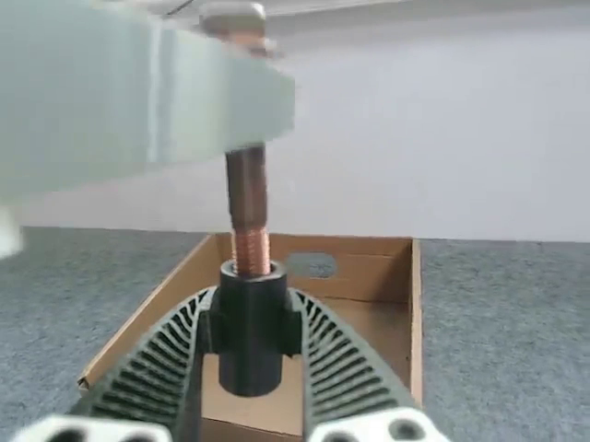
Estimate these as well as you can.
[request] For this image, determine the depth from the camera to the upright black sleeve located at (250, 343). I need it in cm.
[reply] Close to 11.2 centimetres.
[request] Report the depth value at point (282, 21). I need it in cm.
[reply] Looks like 43.3 centimetres.
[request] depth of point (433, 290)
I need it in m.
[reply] Roughly 0.397 metres.
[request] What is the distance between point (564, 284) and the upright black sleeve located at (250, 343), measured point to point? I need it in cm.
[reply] Just about 37.5 centimetres.
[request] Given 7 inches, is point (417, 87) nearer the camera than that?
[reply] no
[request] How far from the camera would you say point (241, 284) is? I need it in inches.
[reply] I'd say 4.3 inches.
